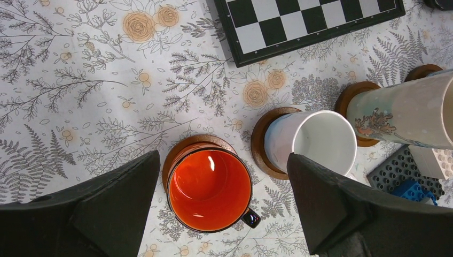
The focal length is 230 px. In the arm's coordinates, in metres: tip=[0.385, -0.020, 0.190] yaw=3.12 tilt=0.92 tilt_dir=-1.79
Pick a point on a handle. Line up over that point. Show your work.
Handle: at (250, 218)
Where the gripper would land: (204, 151)
Gap right in the picture ≈ 0.056 m
Gap up in the picture ≈ -0.077 m
Picture right, in the arm's axes = (cos(yaw), sin(yaw)) = (cos(3.12), sin(3.12)) = (-1.000, 0.022)
Picture up, in the arm's axes = (-sin(yaw), cos(yaw)) = (-0.022, -1.000)
Move = gap right × picture right + gap up × picture up = 0.056 × (-1.000, 0.022) + (-0.077) × (-0.022, -1.000) = (-0.054, 0.078) m
Goal = tip + move = (0.385, -0.020) + (-0.054, 0.078) = (0.331, 0.058) m
Distance to move = √((-0.054)² + 0.078²) = 0.095 m
Lined up before the move (within 0.02 m)? 0.095 ≥ 0.02, so no
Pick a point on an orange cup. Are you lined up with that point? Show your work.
Orange cup: at (210, 179)
Where the gripper would land: (204, 151)
Gap right in the picture ≈ 0.021 m
Gap up in the picture ≈ -0.044 m
Picture right, in the arm's axes = (cos(yaw), sin(yaw)) = (cos(3.12), sin(3.12)) = (-1.000, 0.022)
Picture up, in the arm's axes = (-sin(yaw), cos(yaw)) = (-0.022, -1.000)
Move = gap right × picture right + gap up × picture up = 0.021 × (-1.000, 0.022) + (-0.044) × (-0.022, -1.000) = (-0.020, 0.044) m
Goal = tip + move = (0.385, -0.020) + (-0.020, 0.044) = (0.365, 0.024) m
Distance to move = √((-0.020)² + 0.044²) = 0.048 m
Lined up (within 0.02 m)? 0.048 ≥ 0.02, so no
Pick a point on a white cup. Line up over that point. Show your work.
White cup: at (312, 134)
Where the gripper would land: (204, 151)
Gap right in the picture ≈ 0.172 m
Gap up in the picture ≈ 0.019 m
Picture right, in the arm's axes = (cos(yaw), sin(yaw)) = (cos(3.12), sin(3.12)) = (-1.000, 0.022)
Picture up, in the arm's axes = (-sin(yaw), cos(yaw)) = (-0.022, -1.000)
Move = gap right × picture right + gap up × picture up = 0.172 × (-1.000, 0.022) + 0.019 × (-0.022, -1.000) = (-0.172, -0.015) m
Goal = tip + move = (0.385, -0.020) + (-0.172, -0.015) = (0.213, -0.035) m
Distance to move = √((-0.172)² + (-0.015)²) = 0.173 m
Lined up before the move (within 0.02 m)? 0.173 ≥ 0.02, so no
